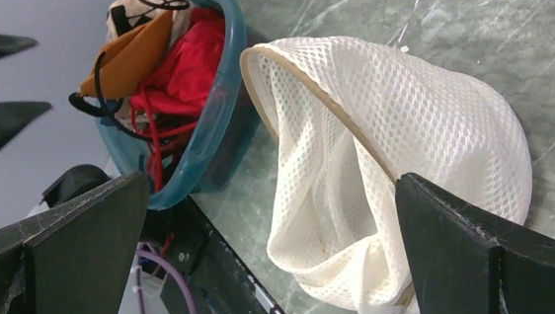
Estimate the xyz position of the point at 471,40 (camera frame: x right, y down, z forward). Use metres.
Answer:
(0.141, -0.084, 0.302)

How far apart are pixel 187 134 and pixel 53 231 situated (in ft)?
1.22

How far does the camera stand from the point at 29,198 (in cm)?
77.5

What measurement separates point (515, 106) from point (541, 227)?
0.254 feet

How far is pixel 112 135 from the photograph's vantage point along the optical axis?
601mm

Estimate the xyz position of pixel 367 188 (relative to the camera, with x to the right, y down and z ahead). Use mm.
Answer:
(53, 18, 250)

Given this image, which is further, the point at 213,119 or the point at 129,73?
the point at 129,73

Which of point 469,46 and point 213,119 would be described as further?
point 213,119

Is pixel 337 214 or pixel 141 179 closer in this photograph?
pixel 141 179

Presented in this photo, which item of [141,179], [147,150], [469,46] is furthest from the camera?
[147,150]

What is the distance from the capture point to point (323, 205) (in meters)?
0.34

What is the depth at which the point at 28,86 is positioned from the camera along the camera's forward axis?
2.277ft

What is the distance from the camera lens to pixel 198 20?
48.9 centimetres

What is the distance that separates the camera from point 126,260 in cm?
13.3

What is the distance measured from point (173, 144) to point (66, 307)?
0.38 m

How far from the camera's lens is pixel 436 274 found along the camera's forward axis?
110mm

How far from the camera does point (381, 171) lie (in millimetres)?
243

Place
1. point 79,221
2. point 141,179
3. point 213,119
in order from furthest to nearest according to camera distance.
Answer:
1. point 213,119
2. point 141,179
3. point 79,221

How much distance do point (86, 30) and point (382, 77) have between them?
61.8 cm

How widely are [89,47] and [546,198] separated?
0.70m

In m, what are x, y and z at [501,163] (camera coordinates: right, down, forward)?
(0.126, 0.003, 0.238)

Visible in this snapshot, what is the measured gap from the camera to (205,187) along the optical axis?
1.712ft
